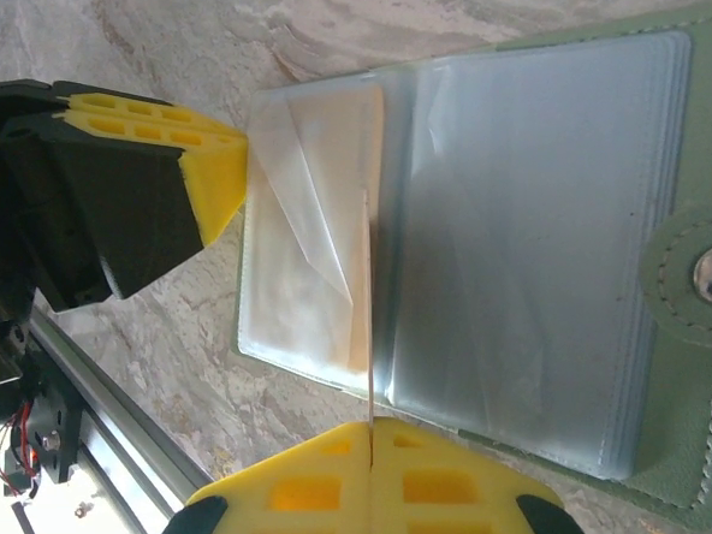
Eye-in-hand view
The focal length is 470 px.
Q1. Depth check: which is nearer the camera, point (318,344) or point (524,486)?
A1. point (524,486)

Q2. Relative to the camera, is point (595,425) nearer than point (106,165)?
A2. yes

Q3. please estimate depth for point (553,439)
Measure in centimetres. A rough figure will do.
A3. 11 cm

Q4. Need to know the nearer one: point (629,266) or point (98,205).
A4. point (629,266)

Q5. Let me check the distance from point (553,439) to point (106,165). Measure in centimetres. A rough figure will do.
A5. 14 cm

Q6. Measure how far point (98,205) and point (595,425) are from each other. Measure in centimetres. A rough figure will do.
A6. 15 cm

